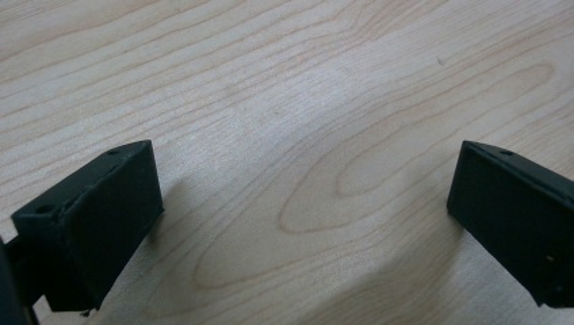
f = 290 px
What's the distance to the spot at pixel x=500, y=94 from the camera position? No need to be exact.
The depth is 0.11 m.
How far is the spot at pixel x=385, y=283 from where the picture was taken? No need to be exact.
Estimated at 0.09 m.
From where this photo was taken, how far away is the spot at pixel x=406, y=115? No need to be exact.
0.11 m from the camera.
How far back from the lens is the spot at pixel x=245, y=150? No need to be exact.
I'd estimate 0.10 m.
Please give distance of the spot at pixel x=406, y=115 from the spot at pixel x=245, y=150. No need to be exact.
It comes to 0.06 m.
